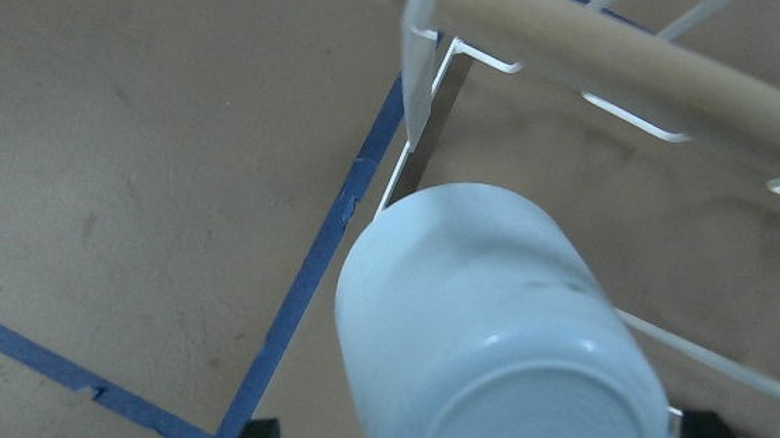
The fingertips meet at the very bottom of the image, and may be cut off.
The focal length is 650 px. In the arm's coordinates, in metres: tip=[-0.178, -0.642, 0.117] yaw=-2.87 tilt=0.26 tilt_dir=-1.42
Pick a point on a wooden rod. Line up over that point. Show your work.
Wooden rod: pixel (608, 47)
Going straight down, the gripper lands at: (476, 430)
Gap right in the picture ≈ 0.020 m
Gap up in the picture ≈ 0.074 m
Picture right, in the arm's axes = (cos(yaw), sin(yaw)) = (cos(-2.87), sin(-2.87)) = (-0.963, -0.268)
Picture up, in the arm's axes = (-sin(yaw), cos(yaw)) = (0.268, -0.963)
Move = gap right × picture right + gap up × picture up = 0.020 × (-0.963, -0.268) + 0.074 × (0.268, -0.963) = (0.001, -0.077) m
Goal = tip + move = (-0.178, -0.642) + (0.001, -0.077) = (-0.177, -0.719) m
Length of the move = √(0.001² + (-0.077)²) = 0.077 m
Lined up to begin with (within 0.02 m)? 0.077 ≥ 0.02, so no
